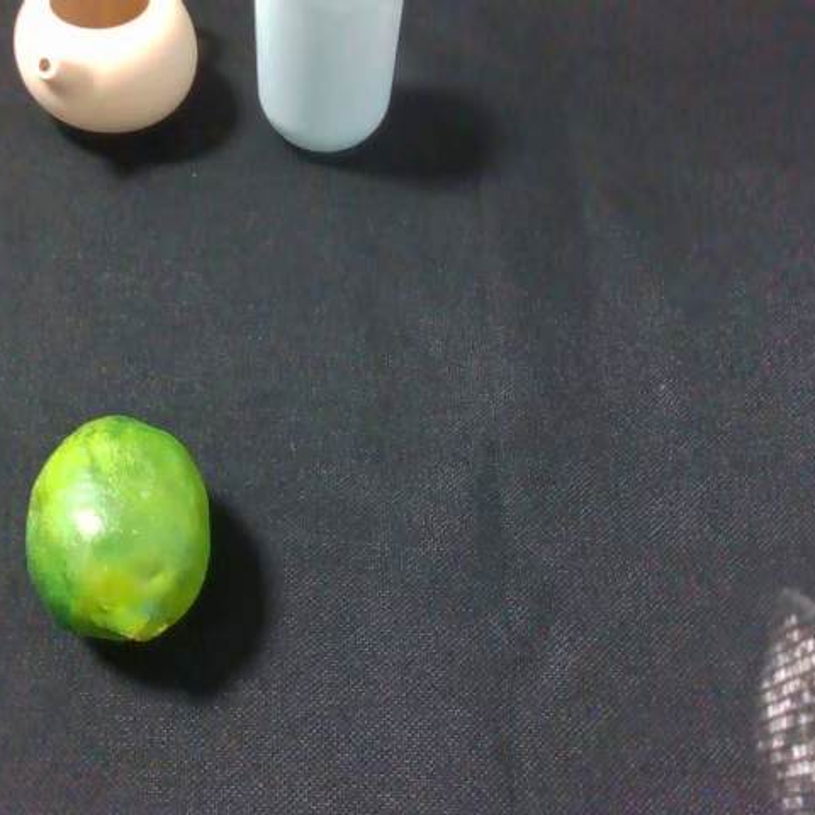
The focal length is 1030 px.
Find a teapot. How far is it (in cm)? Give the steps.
Pixel: (106, 63)
Endpoints: (17, 67), (196, 67)
Apparent size = 196 - 17 = 179 px
True size ~ 8.4 cm
Distance = focal length * true size / apparent size = 1030 * 8.4 / 179 = 48.3 cm
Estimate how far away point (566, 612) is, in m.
0.40
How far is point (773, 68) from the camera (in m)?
0.59
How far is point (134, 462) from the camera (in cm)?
35.5
